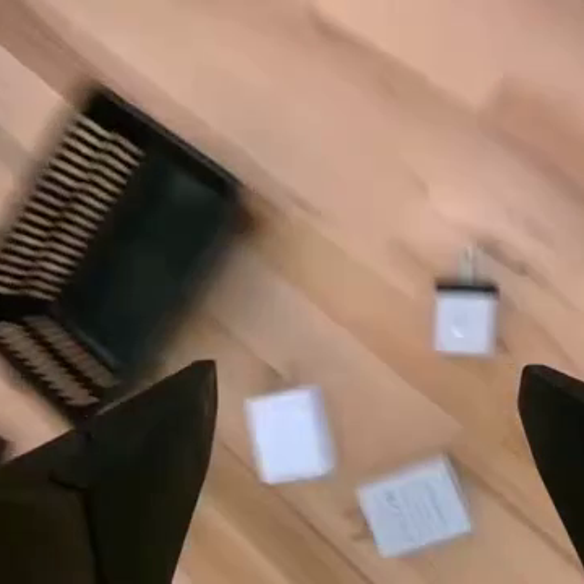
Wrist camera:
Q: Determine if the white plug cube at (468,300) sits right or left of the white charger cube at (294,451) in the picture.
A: Right.
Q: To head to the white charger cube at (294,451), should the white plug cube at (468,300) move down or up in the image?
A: Down.
